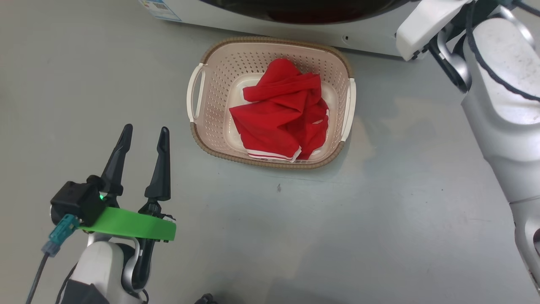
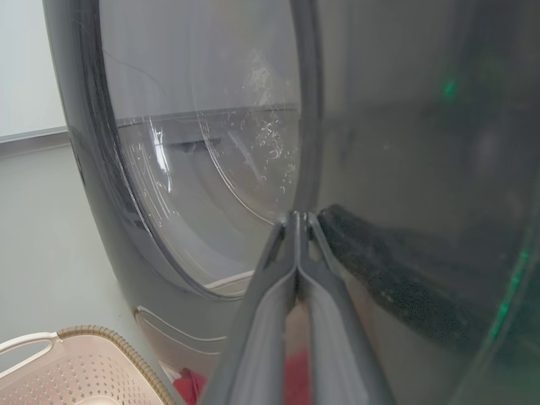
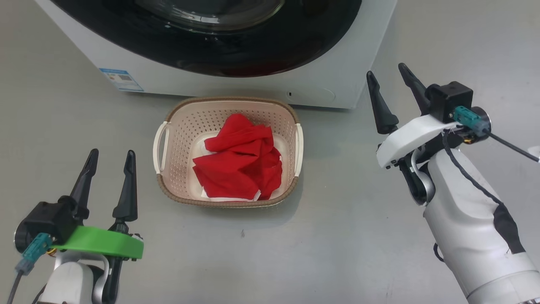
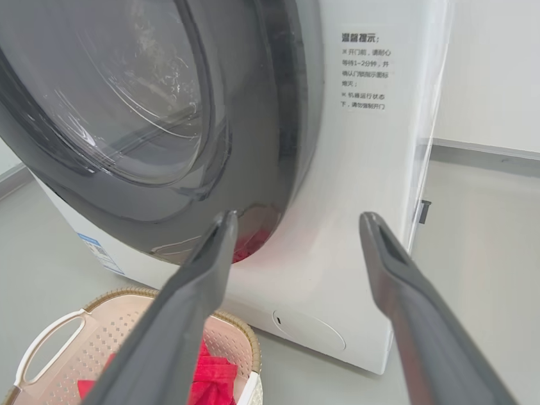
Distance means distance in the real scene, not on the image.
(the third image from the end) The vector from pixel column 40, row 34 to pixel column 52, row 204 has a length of 441 mm.
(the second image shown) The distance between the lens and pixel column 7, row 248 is 681 mm.
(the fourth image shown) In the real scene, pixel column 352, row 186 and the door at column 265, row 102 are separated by 98 mm, point to point.
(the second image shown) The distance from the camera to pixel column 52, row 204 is 819 mm.
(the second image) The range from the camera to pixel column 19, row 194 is 828 mm.
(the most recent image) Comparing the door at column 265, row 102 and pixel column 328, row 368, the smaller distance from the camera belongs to the door at column 265, row 102.
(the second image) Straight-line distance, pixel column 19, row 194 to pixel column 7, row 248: 209 mm.
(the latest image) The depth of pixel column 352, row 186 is 241 mm.
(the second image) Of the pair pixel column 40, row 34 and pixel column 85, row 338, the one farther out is pixel column 40, row 34.
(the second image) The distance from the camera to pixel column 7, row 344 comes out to 359 mm.
